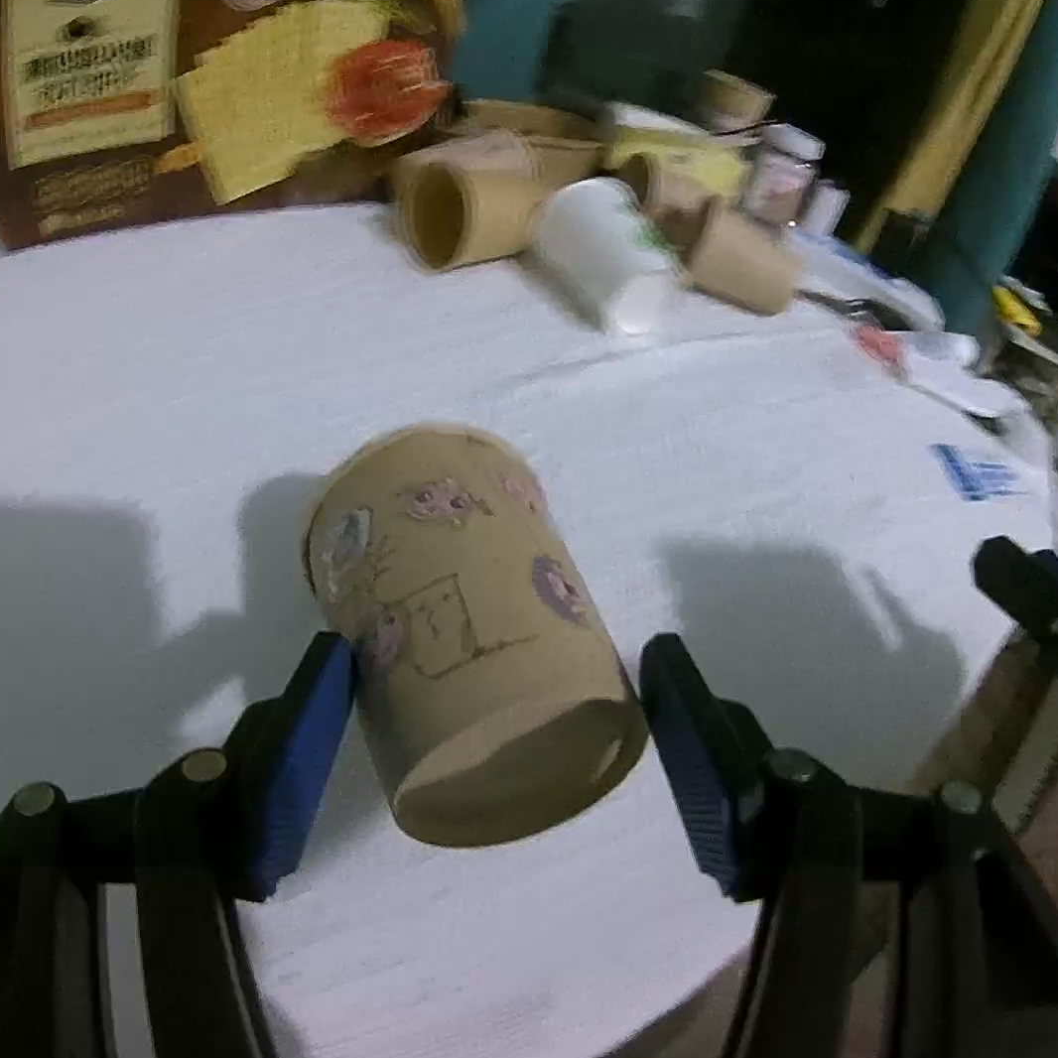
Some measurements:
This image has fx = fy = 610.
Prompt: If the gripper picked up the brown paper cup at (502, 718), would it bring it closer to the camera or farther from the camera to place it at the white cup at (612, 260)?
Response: Farther

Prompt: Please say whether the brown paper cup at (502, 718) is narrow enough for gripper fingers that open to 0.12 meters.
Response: Yes

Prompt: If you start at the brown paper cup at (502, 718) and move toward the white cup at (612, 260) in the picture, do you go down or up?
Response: Up

